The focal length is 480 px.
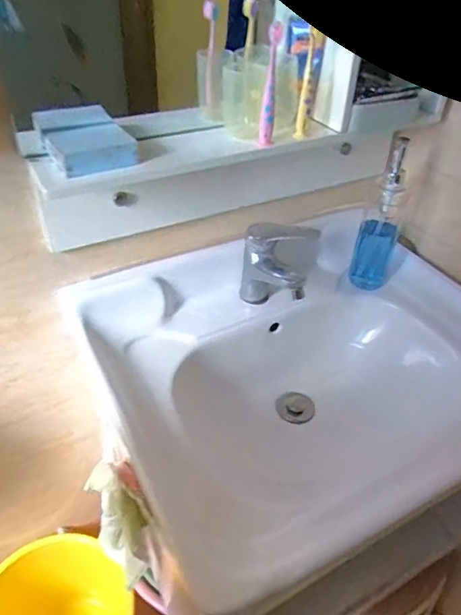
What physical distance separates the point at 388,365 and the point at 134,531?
18.81 inches

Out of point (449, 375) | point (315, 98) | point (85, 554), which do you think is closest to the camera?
point (315, 98)

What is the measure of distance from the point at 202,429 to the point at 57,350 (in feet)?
0.958

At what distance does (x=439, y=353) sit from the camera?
770 mm

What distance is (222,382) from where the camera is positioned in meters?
0.763

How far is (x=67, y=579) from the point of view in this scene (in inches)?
45.11

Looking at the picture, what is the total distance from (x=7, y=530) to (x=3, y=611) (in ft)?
0.856

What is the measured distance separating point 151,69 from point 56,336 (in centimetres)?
166.9

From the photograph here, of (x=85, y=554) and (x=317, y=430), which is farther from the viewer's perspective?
(x=85, y=554)

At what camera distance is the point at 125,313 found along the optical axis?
730 mm

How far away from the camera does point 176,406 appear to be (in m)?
0.648

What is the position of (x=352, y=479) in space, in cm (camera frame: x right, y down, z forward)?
(20.7, 29.1, 81.7)

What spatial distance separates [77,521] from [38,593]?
0.699 ft

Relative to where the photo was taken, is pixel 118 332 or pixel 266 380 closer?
pixel 118 332

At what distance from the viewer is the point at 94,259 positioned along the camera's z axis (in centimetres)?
69.8

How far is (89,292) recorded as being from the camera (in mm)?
713

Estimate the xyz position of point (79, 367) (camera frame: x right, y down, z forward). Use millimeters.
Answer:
(-253, 100, 807)

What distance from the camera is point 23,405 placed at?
810 mm

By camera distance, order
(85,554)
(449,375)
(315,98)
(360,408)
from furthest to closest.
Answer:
1. (85,554)
2. (360,408)
3. (449,375)
4. (315,98)

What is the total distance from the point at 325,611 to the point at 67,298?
0.664m

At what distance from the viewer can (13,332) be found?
0.710 metres

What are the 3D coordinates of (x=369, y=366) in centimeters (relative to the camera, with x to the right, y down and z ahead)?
(24.0, 10.2, 83.4)

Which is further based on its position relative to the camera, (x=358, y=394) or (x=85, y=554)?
(x=85, y=554)
